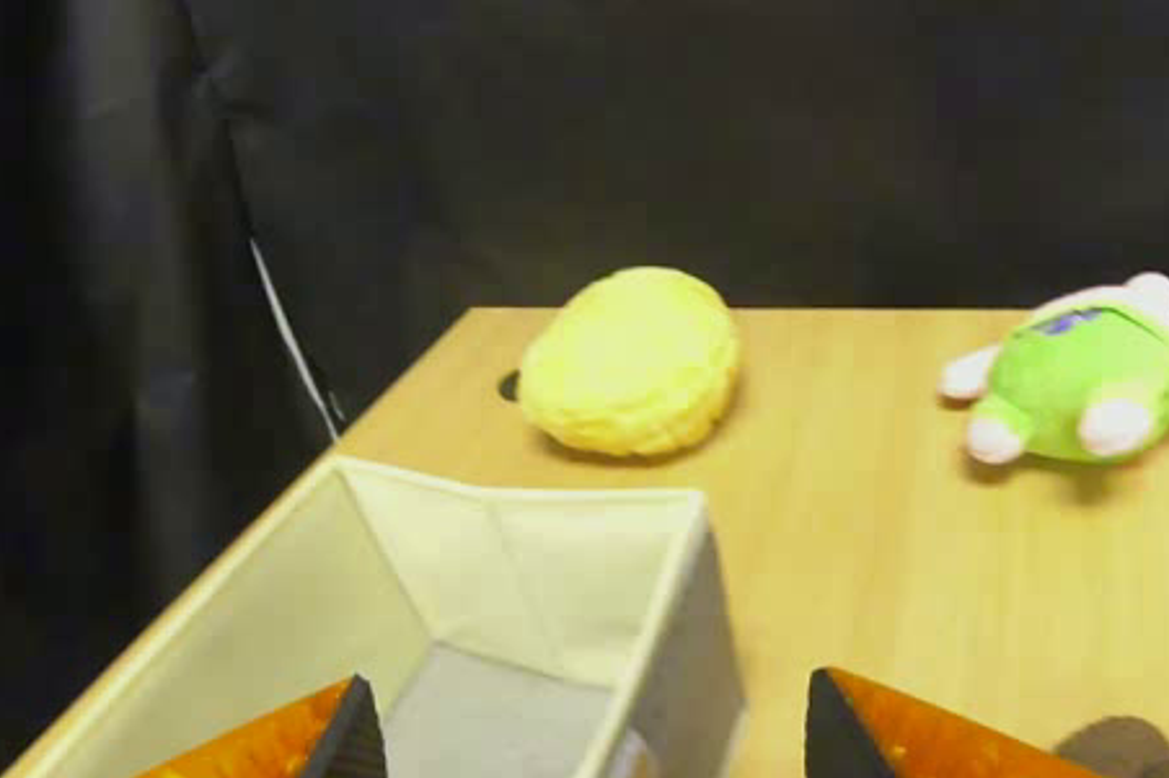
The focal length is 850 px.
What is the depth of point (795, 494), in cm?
53.6
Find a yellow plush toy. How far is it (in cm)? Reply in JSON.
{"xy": [627, 373], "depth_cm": 56.0}
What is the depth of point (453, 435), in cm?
72.3
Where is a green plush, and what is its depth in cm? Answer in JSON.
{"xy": [1074, 386], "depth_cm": 42.9}
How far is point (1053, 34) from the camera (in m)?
0.59
